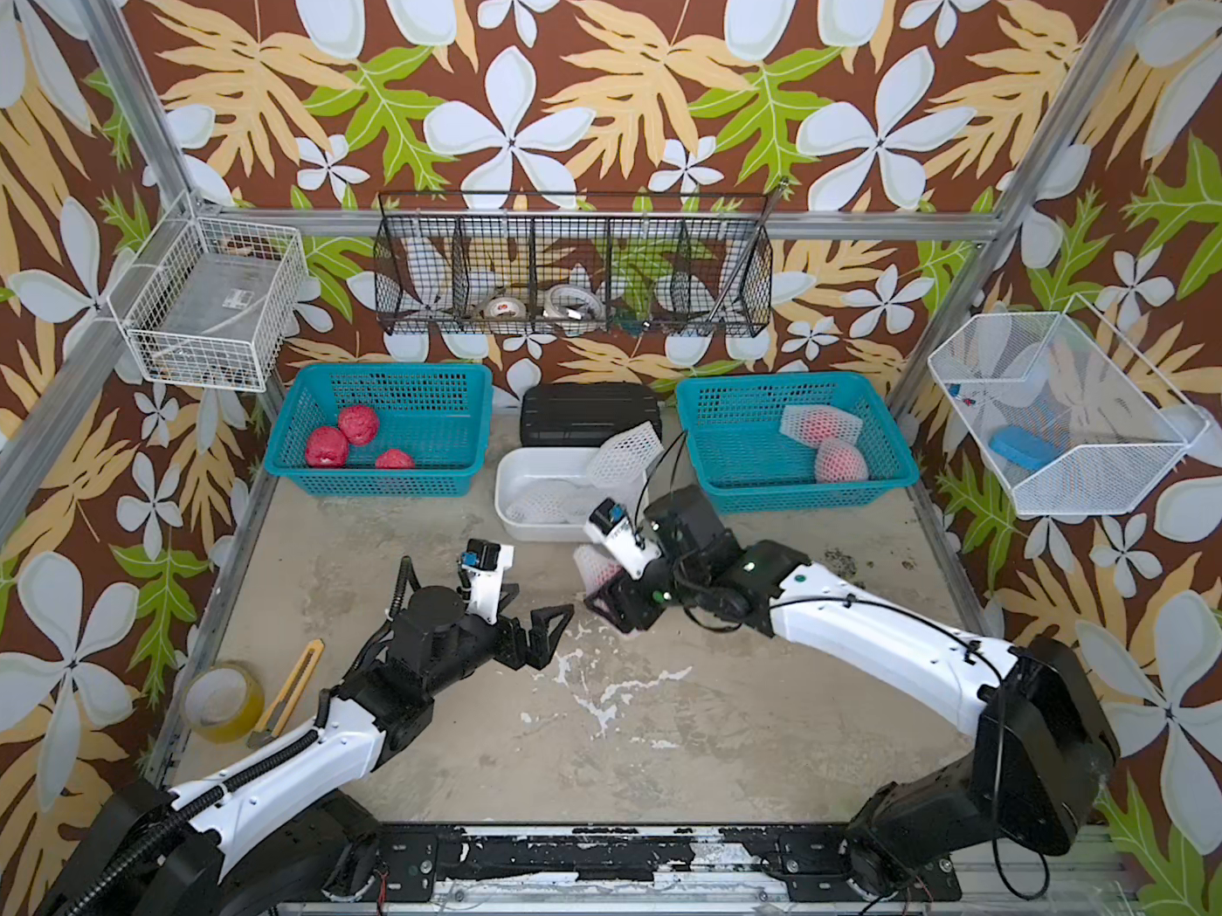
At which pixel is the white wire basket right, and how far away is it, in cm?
(1069, 416), 83.6 cm
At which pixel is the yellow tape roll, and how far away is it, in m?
(224, 701), 0.879 m
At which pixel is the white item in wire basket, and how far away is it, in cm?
(566, 300), 101.2 cm
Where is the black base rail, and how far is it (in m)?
(504, 857), 0.766 m
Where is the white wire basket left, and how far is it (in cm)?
(201, 300), 87.1 cm
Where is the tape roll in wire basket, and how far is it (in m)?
(503, 306), 0.979 m
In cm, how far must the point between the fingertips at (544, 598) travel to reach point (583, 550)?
8.1
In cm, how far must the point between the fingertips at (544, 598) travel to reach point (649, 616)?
14.4
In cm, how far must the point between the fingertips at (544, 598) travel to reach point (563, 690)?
16.8
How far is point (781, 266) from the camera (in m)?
1.021
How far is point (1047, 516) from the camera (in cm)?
87.6
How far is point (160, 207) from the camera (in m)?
0.899
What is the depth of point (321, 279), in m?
1.046
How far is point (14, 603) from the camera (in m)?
0.643
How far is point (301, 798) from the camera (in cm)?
51.7
